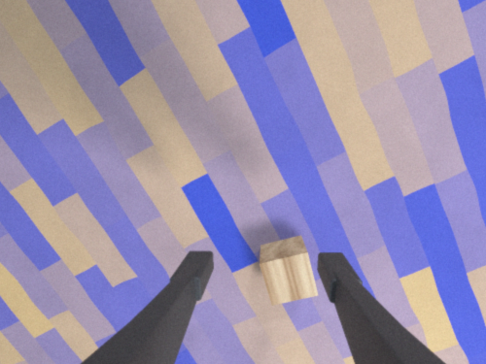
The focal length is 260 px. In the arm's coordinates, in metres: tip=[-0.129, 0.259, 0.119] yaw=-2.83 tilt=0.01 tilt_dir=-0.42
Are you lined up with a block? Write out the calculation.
Block: at (287, 271)
Going straight down, the gripper lands at: (266, 212)
Offset right in the picture: about 0.014 m
Offset up in the picture: about -0.031 m
Picture right, in the arm's axes = (cos(yaw), sin(yaw)) = (cos(-2.83), sin(-2.83)) = (-0.952, -0.307)
Picture up, in the arm's axes = (-sin(yaw), cos(yaw)) = (0.307, -0.952)
Move = offset right * picture right + offset up * picture up = 0.014 * (-0.952, -0.307) + (-0.031) * (0.307, -0.952) = (-0.023, 0.025) m
Goal = tip + move = (-0.129, 0.259) + (-0.023, 0.025) = (-0.152, 0.284) m
Length of the move = sqrt((-0.023)^2 + 0.025^2) = 0.034 m
Lined up (within 0.02 m)? 0.034 >= 0.02, so no
